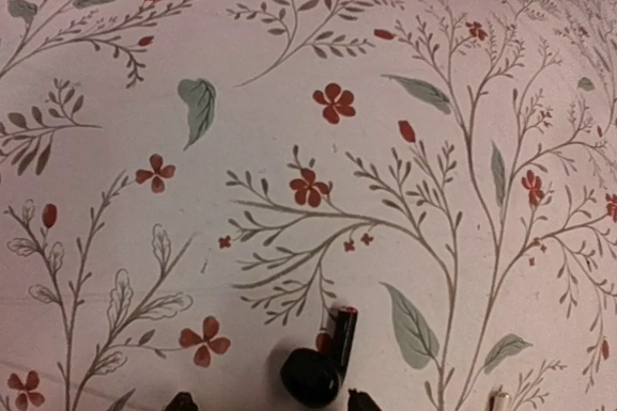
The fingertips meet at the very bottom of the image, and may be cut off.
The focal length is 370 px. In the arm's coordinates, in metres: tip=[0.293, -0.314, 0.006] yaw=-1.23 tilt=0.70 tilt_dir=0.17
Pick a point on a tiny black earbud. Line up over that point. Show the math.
Tiny black earbud: pixel (311, 376)
Spot straight below the gripper: (269, 403)
Error right in the picture ≈ 0.012 m
Error up in the picture ≈ 0.009 m
Picture right, in the arm's axes = (cos(yaw), sin(yaw)) = (cos(-1.23), sin(-1.23)) = (0.334, -0.942)
Picture up, in the arm's axes = (-sin(yaw), cos(yaw)) = (0.942, 0.334)
Move = error right * picture right + error up * picture up = 0.012 * (0.334, -0.942) + 0.009 * (0.942, 0.334) = (0.012, -0.008) m
Goal = tip + move = (0.293, -0.314) + (0.012, -0.008) = (0.305, -0.322) m
Distance to move = sqrt(0.012^2 + (-0.008)^2) = 0.014 m
Lined up before moving (within 0.02 m)? 0.014 < 0.02, so yes
